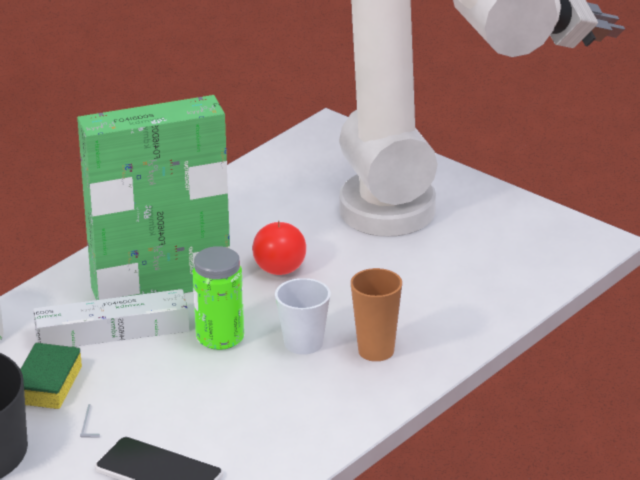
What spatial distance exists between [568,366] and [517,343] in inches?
60.82

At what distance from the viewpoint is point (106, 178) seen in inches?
114.63

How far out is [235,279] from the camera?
2.878 m

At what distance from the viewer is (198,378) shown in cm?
287.8

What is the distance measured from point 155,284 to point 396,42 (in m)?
0.457

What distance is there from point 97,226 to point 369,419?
1.477ft

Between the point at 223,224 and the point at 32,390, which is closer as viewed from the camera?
the point at 32,390

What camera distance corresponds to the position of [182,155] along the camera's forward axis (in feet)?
9.607

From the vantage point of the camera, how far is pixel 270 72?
5.514 metres

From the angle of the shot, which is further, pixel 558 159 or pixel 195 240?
pixel 558 159

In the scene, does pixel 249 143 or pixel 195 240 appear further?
pixel 249 143

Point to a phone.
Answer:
(152,463)

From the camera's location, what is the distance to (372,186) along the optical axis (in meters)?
3.107

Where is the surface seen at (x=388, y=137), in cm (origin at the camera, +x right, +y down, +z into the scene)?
(9.4, -14.1, 309.4)

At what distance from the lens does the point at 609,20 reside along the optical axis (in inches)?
124.89

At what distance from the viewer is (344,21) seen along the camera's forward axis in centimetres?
573.9

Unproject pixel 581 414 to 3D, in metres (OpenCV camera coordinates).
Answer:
(0.503, 0.335, 4.335)

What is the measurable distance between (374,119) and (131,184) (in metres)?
0.368
